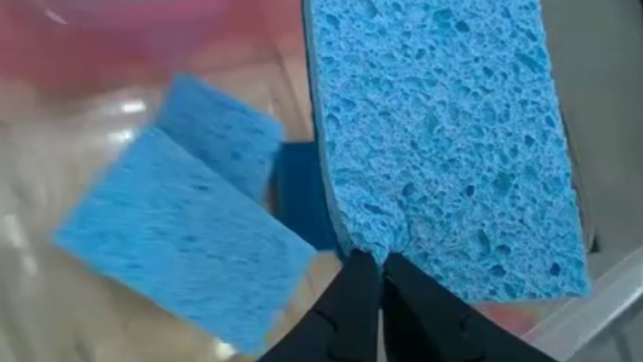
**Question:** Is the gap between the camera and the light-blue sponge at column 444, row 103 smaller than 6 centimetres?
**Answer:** No

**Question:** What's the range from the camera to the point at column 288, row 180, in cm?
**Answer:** Roughly 25.7 centimetres

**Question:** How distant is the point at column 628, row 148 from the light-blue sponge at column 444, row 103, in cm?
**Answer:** Roughly 231.7 centimetres

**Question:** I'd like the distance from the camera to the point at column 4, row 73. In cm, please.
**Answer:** Roughly 22.1 centimetres

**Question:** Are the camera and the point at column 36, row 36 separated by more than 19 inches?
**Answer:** No

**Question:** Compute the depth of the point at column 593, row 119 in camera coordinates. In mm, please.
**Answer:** Roughly 1948 millimetres

